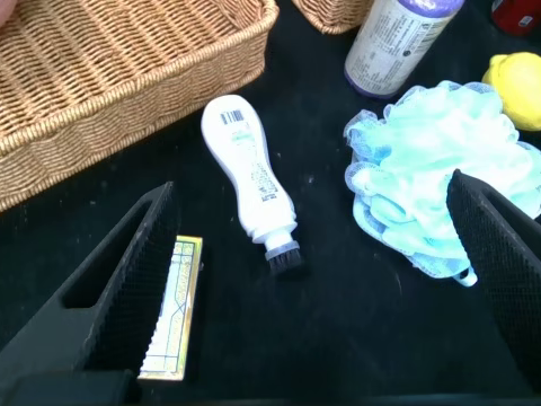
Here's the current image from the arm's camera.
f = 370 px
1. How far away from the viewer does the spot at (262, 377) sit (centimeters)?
25.8 cm
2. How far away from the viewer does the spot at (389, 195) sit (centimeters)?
25.1 cm
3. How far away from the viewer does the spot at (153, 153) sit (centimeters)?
30.9 cm
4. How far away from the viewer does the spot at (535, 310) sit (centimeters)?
7.8 cm
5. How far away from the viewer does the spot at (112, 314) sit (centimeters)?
7.7 cm
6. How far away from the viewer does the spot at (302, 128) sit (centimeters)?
34.1 cm
